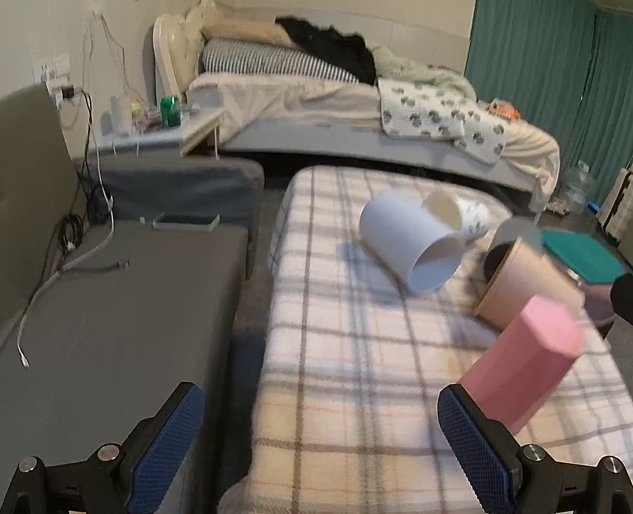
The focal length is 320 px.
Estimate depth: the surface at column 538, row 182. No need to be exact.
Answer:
About 143 cm.
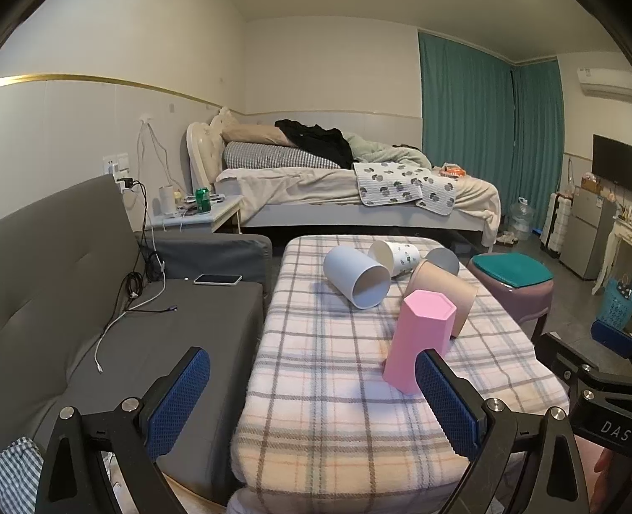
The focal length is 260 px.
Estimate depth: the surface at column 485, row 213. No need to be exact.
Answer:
About 152 cm.
